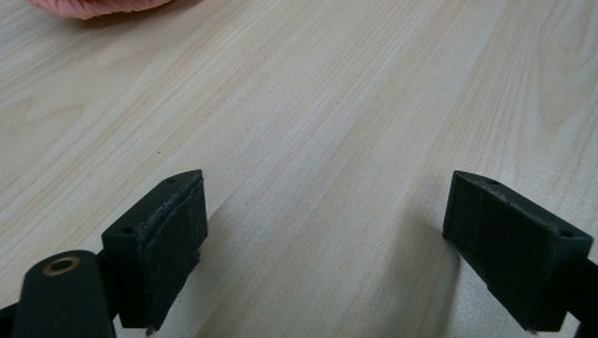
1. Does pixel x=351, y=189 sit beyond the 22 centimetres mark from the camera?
no
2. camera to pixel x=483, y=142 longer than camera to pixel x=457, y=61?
no
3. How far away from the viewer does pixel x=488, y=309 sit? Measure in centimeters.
9.2 centimetres
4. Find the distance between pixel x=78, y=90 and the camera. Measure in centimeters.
13.2 centimetres
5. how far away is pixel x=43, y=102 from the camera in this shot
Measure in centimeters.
12.9 centimetres
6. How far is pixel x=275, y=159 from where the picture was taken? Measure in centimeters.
11.6 centimetres
